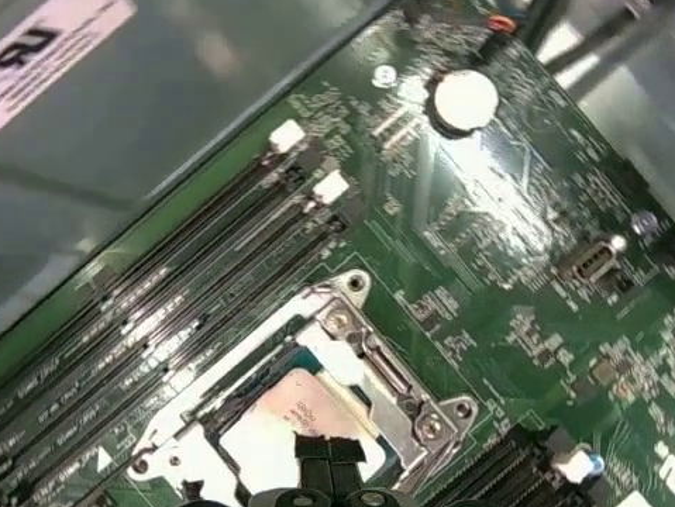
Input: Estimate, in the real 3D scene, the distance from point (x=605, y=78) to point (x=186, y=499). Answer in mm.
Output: 213 mm.
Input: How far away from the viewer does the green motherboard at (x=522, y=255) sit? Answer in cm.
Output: 19.7 cm.
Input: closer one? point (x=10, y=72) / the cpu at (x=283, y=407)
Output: Point (x=10, y=72).
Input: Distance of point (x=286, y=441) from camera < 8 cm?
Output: No.
